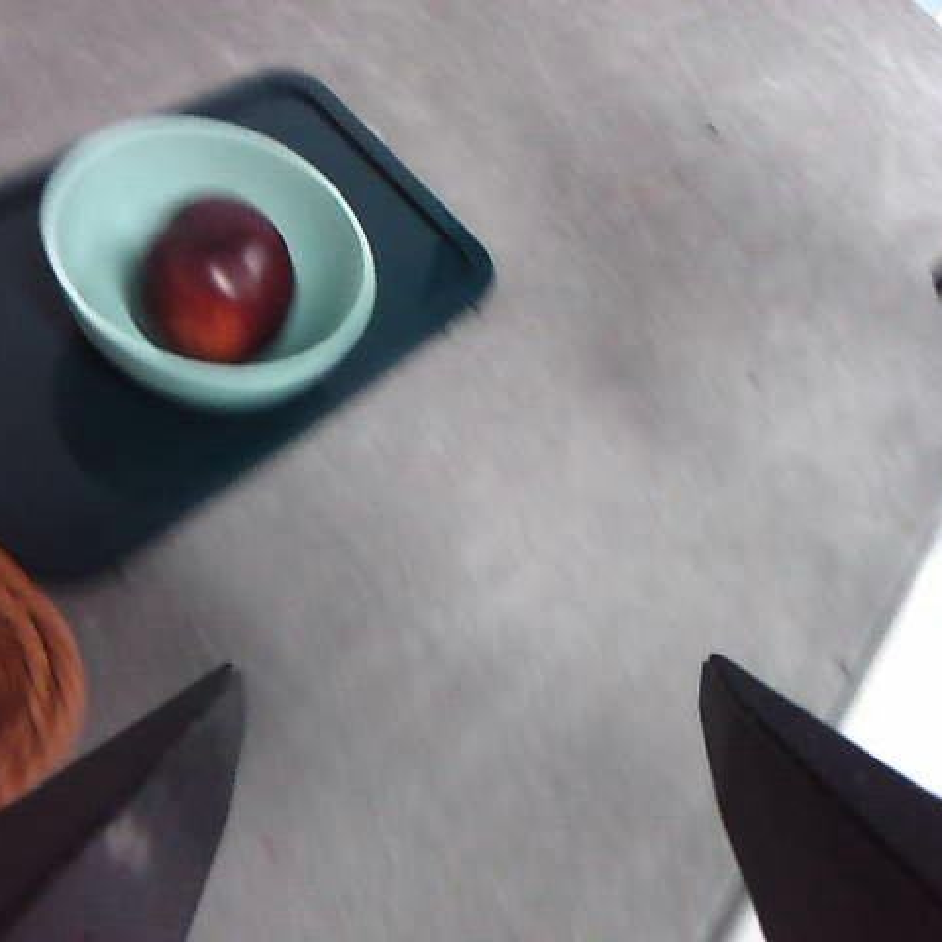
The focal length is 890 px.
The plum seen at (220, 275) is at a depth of 34.6cm.
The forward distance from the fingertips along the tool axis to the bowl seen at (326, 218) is 29.5cm.
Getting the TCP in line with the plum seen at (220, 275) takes 10.0cm left and 2.1cm up.
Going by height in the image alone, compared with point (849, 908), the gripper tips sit higher.
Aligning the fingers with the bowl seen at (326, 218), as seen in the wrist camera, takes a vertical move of 3.9cm up.
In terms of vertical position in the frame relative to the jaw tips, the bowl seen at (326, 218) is further up.
